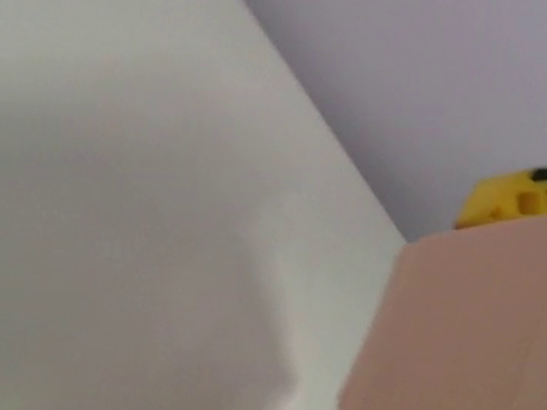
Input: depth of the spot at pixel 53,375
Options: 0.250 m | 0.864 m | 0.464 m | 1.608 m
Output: 0.250 m
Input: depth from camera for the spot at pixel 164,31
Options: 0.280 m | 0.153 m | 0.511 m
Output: 0.511 m
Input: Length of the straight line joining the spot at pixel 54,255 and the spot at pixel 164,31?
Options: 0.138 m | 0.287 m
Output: 0.287 m
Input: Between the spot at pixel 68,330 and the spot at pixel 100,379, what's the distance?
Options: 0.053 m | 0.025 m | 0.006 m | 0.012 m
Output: 0.025 m
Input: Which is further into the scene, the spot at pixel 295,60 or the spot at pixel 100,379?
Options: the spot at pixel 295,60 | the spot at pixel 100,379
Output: the spot at pixel 295,60
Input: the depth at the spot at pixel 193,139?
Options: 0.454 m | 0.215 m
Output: 0.454 m
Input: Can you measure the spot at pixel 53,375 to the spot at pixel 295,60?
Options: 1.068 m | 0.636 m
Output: 0.636 m
